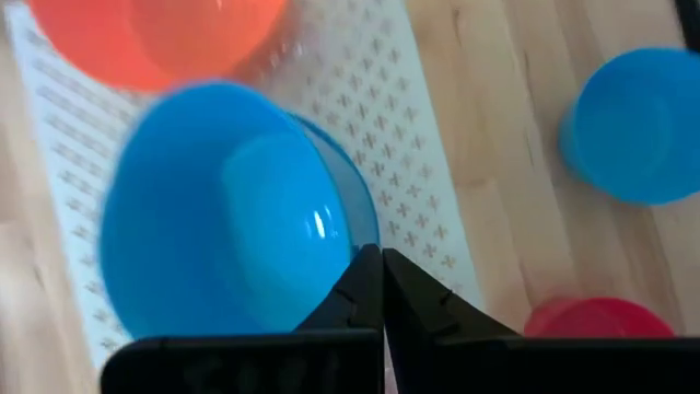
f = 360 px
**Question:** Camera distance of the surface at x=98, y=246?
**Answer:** I'd say 14.7 cm.

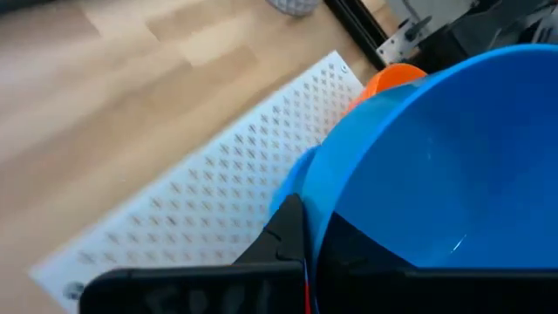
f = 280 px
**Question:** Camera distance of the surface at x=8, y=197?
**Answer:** I'd say 25.3 cm.

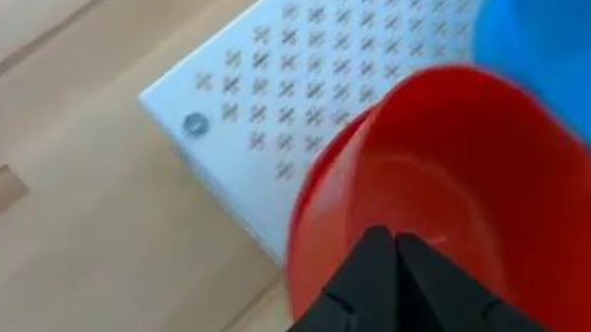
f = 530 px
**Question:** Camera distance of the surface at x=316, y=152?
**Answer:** I'd say 21.5 cm.

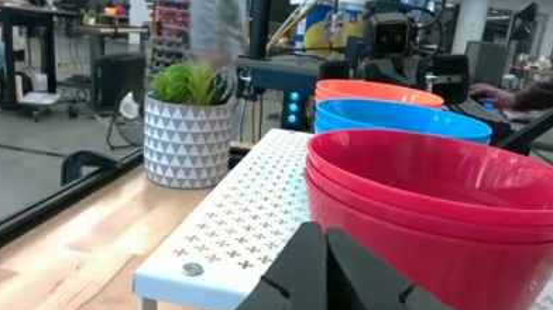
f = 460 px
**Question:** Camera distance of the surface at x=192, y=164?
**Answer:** I'd say 66.7 cm.

